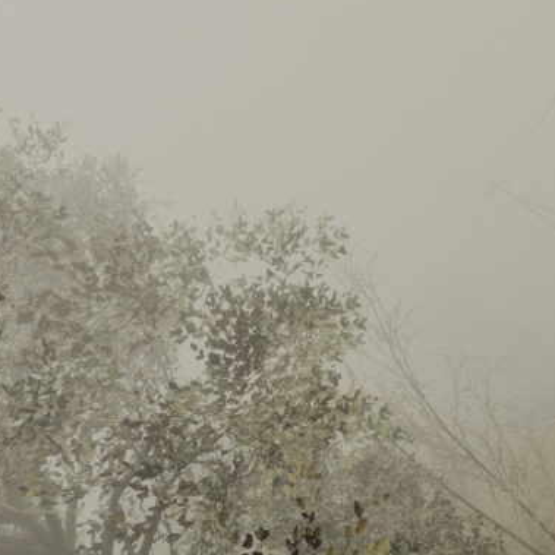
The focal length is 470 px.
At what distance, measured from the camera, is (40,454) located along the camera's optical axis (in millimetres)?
6038

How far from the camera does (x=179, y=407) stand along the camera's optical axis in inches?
219

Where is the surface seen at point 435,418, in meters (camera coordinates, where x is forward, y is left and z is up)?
(14.14, -4.39, -3.99)

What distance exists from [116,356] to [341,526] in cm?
891

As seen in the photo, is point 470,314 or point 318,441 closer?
point 318,441

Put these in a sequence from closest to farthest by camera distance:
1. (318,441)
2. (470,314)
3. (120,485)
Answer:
1. (318,441)
2. (120,485)
3. (470,314)

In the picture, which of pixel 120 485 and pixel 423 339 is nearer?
pixel 120 485

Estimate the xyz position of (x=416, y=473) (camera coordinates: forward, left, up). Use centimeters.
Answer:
(1251, -340, -494)

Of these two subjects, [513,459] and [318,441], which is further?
[513,459]

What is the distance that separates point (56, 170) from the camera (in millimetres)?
7395

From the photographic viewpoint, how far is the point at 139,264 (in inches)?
246

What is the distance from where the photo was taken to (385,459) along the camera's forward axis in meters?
13.0

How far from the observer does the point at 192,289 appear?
20.1ft

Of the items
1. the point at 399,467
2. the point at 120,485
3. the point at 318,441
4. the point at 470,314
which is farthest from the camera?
the point at 470,314

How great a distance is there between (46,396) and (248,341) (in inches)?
109

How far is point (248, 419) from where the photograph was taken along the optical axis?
5832mm

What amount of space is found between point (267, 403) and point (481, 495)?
71.5 feet

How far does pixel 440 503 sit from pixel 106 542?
8583 mm

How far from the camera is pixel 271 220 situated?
7.68m

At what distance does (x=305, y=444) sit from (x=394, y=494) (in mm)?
7772

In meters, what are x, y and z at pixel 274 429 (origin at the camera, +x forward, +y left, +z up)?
(6.56, 0.09, -2.09)
